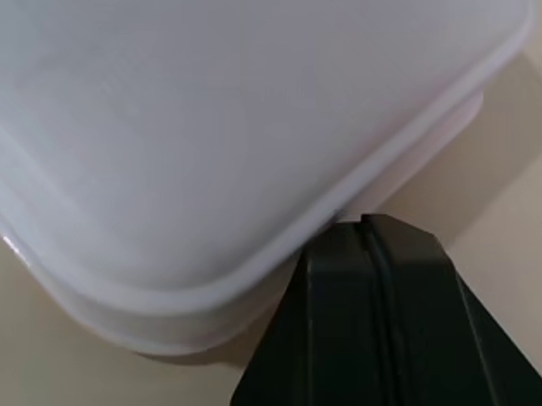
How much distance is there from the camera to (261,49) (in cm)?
8.8

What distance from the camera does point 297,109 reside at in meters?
0.085

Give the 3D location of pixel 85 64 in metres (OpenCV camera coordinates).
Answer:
(-0.023, -0.017, 0.086)

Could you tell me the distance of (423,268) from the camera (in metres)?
0.070

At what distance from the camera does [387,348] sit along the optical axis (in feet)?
0.212

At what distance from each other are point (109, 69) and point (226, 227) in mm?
25

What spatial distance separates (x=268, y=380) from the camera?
6.5 centimetres

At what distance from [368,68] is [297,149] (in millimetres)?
17

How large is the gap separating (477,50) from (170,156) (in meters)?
0.047

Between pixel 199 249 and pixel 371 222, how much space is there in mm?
22

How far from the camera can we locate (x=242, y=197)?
0.080 metres

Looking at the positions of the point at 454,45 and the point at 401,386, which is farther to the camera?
the point at 454,45

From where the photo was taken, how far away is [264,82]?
8.6 cm

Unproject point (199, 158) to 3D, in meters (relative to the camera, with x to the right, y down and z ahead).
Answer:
(-0.008, -0.005, 0.081)

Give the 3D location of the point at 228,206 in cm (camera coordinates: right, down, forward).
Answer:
(-0.5, 0.0, 8.0)

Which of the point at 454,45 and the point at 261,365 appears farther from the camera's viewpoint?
the point at 454,45

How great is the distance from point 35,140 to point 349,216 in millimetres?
40

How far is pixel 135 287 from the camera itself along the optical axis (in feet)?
0.254

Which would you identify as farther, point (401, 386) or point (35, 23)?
point (35, 23)

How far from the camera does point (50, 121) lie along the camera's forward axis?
0.272 feet
